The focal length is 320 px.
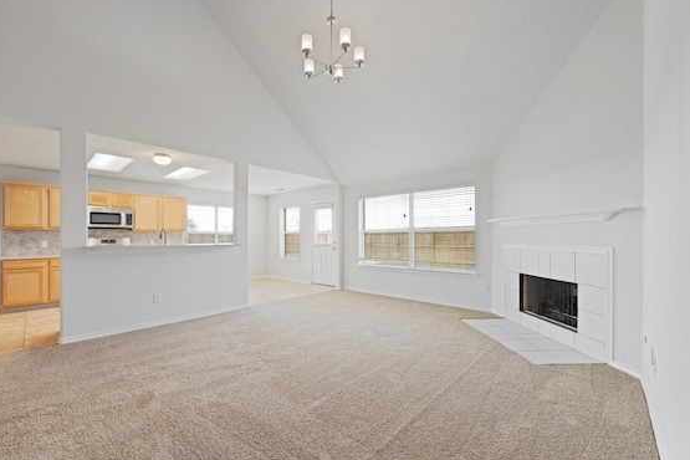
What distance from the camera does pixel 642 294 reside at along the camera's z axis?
2844 millimetres

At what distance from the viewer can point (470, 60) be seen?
3.92 metres

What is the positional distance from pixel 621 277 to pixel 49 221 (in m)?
8.06

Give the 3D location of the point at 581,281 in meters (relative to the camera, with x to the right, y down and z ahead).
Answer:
(2.46, 0.55, 3.43)

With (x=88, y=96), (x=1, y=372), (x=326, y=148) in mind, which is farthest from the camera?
(x=326, y=148)

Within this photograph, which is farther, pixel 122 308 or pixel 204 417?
pixel 122 308

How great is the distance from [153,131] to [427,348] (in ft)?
14.2

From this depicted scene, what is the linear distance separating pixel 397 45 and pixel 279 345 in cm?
387

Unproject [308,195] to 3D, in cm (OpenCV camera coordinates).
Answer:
(-97, -87, 823)

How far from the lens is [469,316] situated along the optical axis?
15.9 feet

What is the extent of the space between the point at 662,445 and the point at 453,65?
155 inches

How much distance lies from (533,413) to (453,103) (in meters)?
3.80

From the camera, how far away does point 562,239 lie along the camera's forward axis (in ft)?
12.1

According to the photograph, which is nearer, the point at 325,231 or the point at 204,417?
the point at 204,417

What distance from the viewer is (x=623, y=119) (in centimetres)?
306

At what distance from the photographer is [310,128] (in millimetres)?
5954

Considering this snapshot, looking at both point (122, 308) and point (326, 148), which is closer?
point (122, 308)

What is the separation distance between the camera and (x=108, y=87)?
3746 mm

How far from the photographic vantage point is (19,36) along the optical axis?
316cm

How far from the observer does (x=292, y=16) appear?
424cm

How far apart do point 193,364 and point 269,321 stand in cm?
158

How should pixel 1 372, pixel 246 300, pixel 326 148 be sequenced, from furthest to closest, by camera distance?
pixel 326 148 > pixel 246 300 > pixel 1 372

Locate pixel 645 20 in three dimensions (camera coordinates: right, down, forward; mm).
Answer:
(2417, -1684, 2743)
